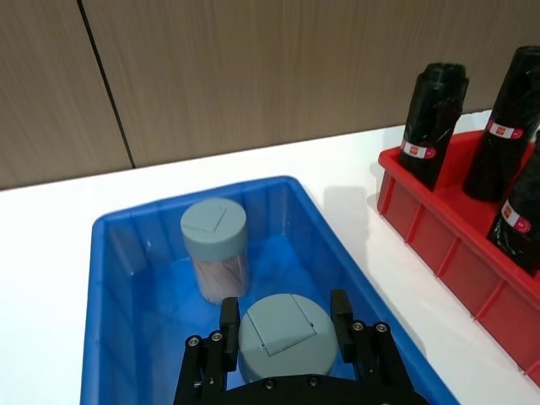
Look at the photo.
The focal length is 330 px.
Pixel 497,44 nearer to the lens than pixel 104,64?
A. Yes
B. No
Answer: B.
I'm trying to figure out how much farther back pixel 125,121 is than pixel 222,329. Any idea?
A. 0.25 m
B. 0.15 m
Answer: A.
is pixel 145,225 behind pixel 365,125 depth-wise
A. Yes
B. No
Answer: B.
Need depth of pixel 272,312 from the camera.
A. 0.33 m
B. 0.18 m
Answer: B.
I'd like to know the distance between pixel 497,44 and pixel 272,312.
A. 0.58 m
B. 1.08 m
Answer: A.
